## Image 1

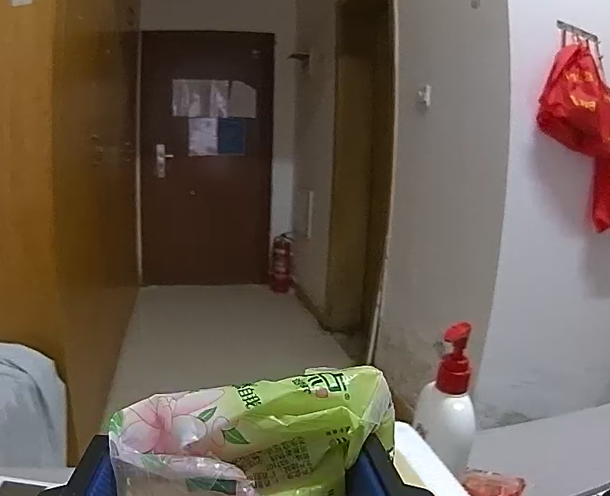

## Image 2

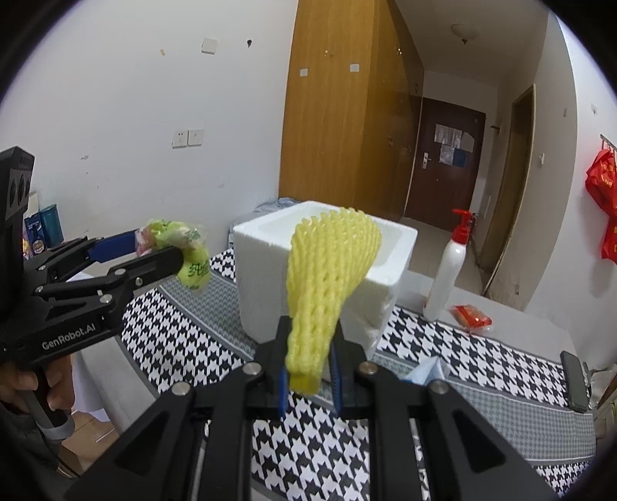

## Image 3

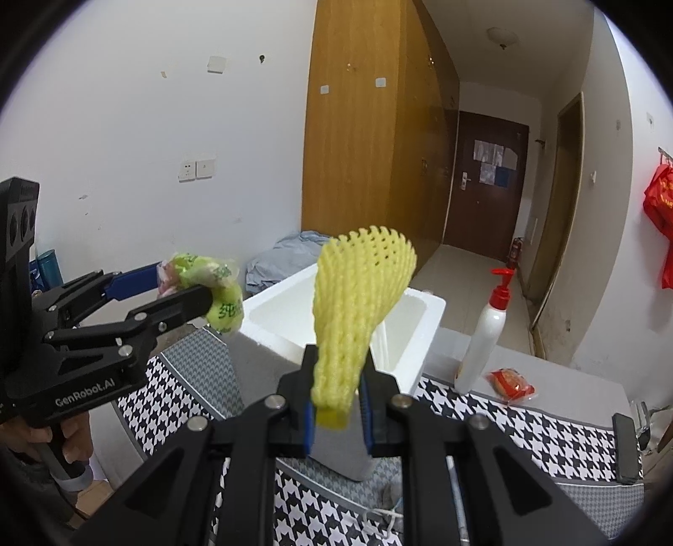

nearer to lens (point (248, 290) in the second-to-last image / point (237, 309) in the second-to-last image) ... point (248, 290) in the second-to-last image
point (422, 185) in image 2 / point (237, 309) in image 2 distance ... 12.2 feet
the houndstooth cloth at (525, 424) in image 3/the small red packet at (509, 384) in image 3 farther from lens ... the small red packet
